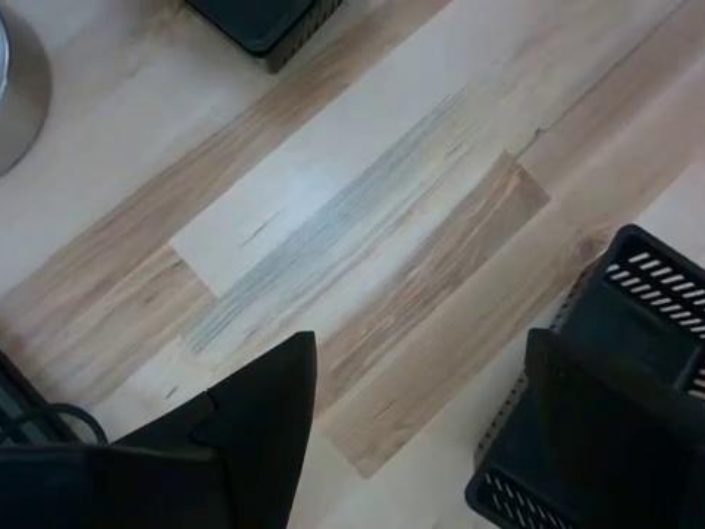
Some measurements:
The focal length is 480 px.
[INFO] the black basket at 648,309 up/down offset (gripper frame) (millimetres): down: 64
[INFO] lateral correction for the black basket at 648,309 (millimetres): right: 151
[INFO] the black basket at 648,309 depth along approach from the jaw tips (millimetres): 162
